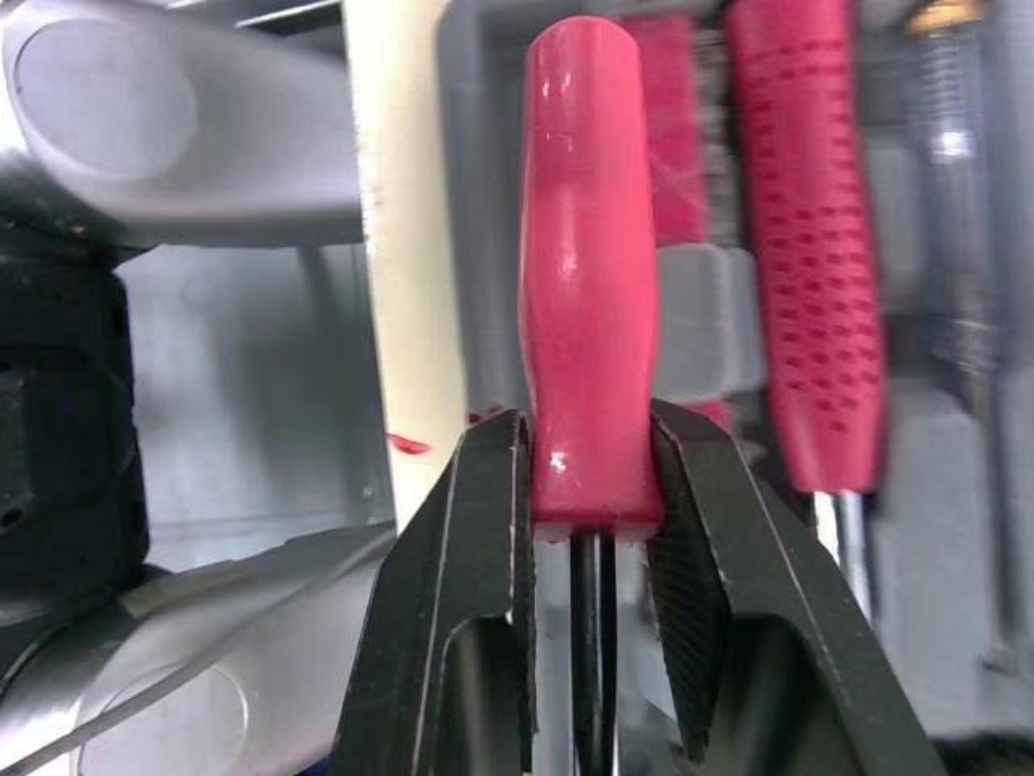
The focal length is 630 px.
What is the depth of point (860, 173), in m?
0.119
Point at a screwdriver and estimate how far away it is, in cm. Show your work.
Location: (590, 322)
Edge pixels: (531, 397), (649, 395)
Span in pixels = sqrt((649 - 531)^2 + (397 - 395)^2) = 118 px
Physical span: about 1.6 cm
Distance from the camera = focal length * physical span / span in pixels = 630 * 1.6 / 118 = 8.5 cm
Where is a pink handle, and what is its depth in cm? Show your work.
Location: (792, 44)
Edge pixels: (755, 250), (869, 239)
Span in pixels = sqrt((869 - 755)^2 + (250 - 239)^2) = 115 px
Physical span: about 2.0 cm
Distance from the camera = focal length * physical span / span in pixels = 630 * 2.0 / 115 = 11.0 cm
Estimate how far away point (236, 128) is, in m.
0.240
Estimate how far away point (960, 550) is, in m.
0.117
